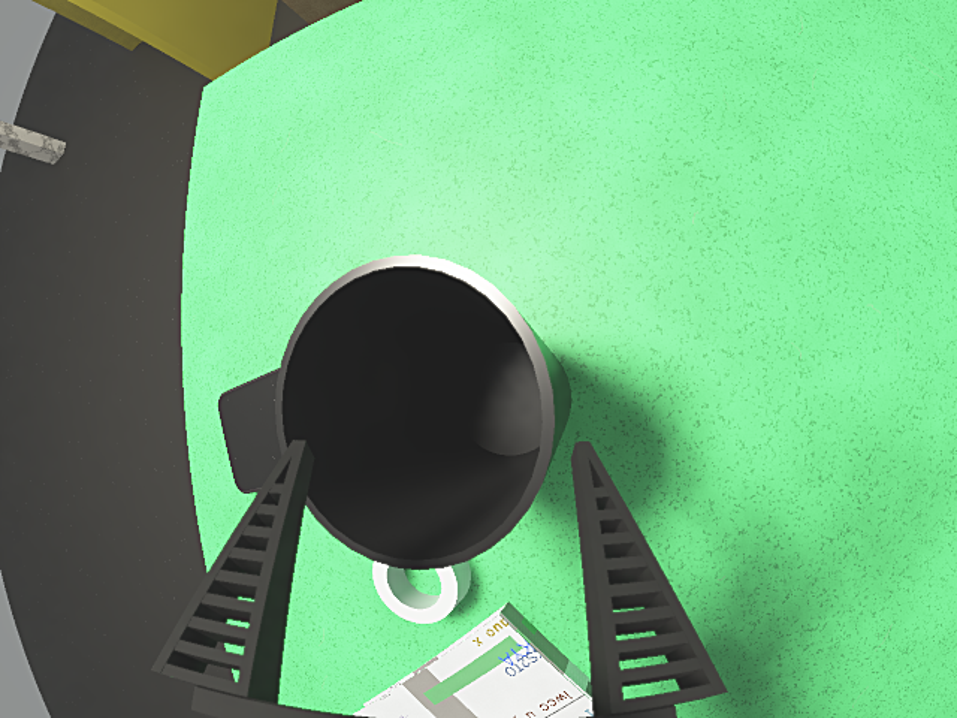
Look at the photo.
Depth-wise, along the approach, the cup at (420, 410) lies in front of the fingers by 2.7 in.
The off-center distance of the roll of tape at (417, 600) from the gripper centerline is 0.9 in left.
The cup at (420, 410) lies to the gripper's left.
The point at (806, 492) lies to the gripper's right.
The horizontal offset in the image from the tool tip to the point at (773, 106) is 6.4 in right.
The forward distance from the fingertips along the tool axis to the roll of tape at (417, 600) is 0.4 in.
